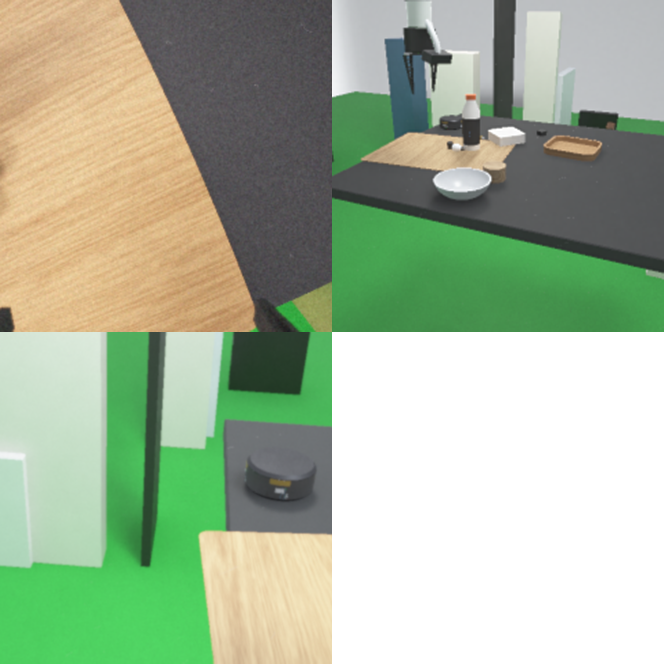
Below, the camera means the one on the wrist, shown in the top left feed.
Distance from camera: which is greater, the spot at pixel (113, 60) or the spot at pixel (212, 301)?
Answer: The spot at pixel (212, 301).
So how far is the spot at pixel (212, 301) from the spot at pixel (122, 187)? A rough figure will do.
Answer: About 123 millimeters.
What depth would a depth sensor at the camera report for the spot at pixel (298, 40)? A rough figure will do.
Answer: About 264 millimeters.
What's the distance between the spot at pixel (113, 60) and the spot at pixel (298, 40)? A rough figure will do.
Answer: About 140 millimeters.
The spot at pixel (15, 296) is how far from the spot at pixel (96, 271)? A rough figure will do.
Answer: About 71 millimeters.
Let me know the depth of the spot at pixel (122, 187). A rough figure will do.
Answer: About 266 millimeters.
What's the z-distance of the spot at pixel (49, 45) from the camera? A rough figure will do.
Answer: About 240 millimeters.
